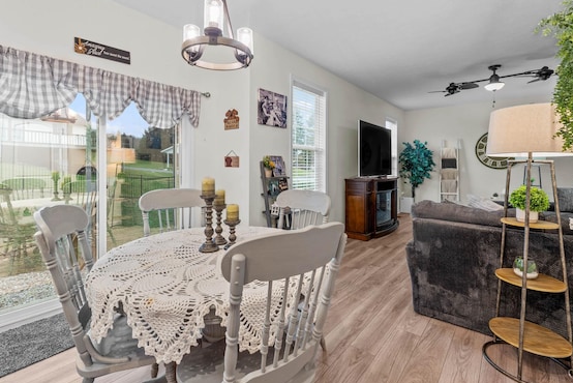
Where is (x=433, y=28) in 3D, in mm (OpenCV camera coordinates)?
(1608, -1778, 3311)

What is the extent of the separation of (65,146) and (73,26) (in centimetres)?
98

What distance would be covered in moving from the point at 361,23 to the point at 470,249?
8.13 feet

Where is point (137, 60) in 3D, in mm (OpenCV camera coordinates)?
(-1414, -1233, 2804)

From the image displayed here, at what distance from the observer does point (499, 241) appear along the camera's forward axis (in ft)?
6.77

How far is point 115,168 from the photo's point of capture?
9.09 feet

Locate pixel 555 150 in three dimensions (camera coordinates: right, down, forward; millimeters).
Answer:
(1423, -215, 1603)

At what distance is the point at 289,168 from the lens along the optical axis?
393 cm

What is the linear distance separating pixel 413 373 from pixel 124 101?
3.03 metres

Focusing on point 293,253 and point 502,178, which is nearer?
point 293,253

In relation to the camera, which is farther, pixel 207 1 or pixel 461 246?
pixel 461 246

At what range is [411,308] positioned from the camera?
2527mm

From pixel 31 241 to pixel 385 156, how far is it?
216 inches

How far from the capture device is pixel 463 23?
3197mm

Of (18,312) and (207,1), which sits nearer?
(207,1)

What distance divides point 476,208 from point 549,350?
976 mm

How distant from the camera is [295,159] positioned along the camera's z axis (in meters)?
4.17

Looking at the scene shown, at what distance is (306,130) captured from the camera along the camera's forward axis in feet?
14.3

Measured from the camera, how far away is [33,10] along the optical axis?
2.21m

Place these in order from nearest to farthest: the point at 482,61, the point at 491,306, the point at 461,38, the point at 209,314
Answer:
the point at 209,314 → the point at 491,306 → the point at 461,38 → the point at 482,61

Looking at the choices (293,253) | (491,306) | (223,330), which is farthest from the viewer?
(491,306)

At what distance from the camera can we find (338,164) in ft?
16.3

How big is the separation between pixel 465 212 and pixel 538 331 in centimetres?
84
